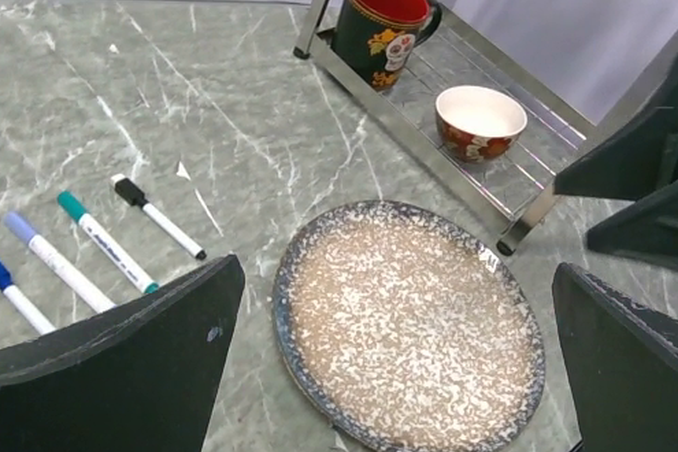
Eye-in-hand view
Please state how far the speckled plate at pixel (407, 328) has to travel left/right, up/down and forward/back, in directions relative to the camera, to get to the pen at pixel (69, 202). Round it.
left: 11 inches, then up: 5 inches, then back: 2 inches
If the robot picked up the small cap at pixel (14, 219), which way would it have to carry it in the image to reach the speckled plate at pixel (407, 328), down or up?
down
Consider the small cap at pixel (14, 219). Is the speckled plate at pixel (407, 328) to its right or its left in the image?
right
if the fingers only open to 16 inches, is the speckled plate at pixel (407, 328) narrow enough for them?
yes
